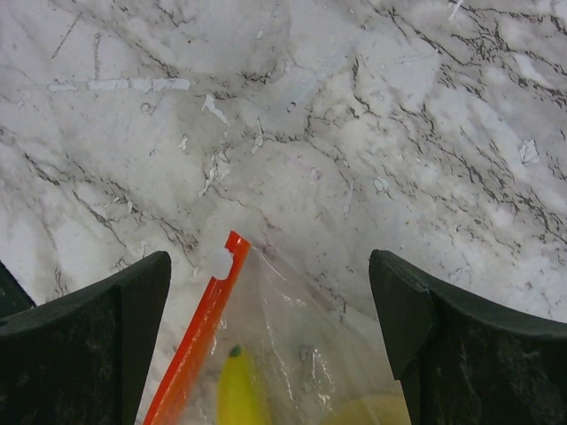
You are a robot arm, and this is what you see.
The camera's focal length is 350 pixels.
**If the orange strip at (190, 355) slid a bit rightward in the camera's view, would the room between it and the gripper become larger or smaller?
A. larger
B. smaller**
B. smaller

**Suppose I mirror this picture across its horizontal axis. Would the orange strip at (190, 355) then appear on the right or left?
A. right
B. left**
B. left

